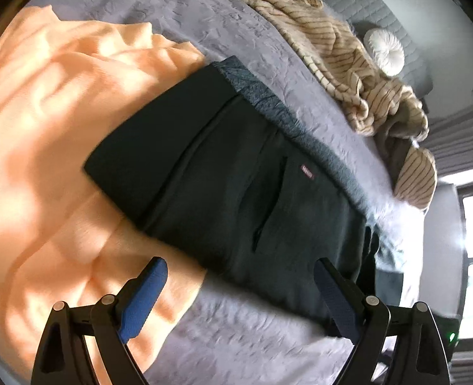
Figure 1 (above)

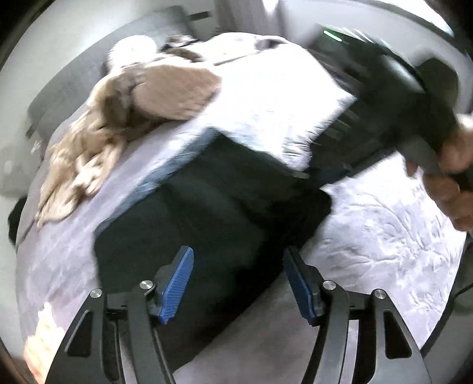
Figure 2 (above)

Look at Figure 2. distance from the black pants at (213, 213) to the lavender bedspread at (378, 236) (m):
0.174
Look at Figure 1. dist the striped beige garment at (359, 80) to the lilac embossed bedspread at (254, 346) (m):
0.535
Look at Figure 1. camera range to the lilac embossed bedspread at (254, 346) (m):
0.139
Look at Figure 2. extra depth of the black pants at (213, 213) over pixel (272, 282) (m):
0.027
